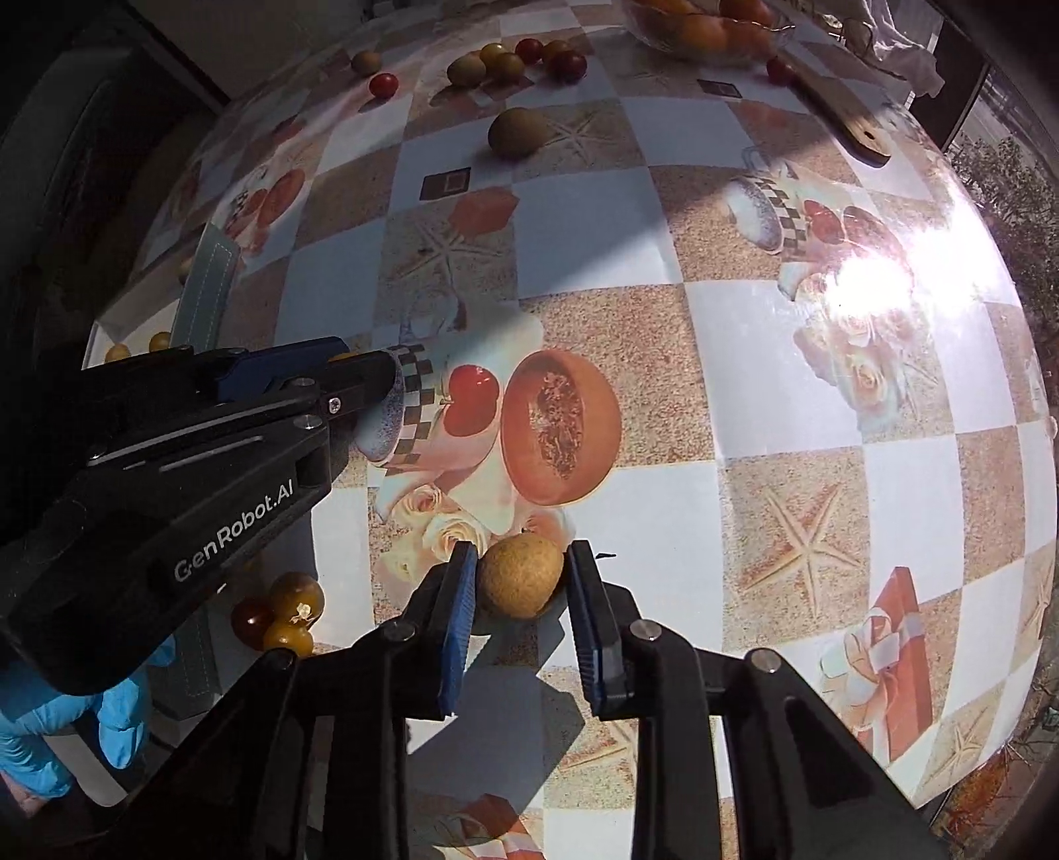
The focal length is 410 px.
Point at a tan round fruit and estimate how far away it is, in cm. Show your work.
Position in the image: (520, 571)
Opposite edges: (484, 556), (553, 591)
Span in pixels = sqrt((553 - 484)^2 + (591 - 556)^2) = 77 px
Real span ≈ 2.2 cm
Distance from the camera = focal length * real span / span in pixels = 410 * 2.2 / 77 = 11.7 cm
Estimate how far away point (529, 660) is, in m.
0.127
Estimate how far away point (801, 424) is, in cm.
11.7
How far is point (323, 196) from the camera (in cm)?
18.7
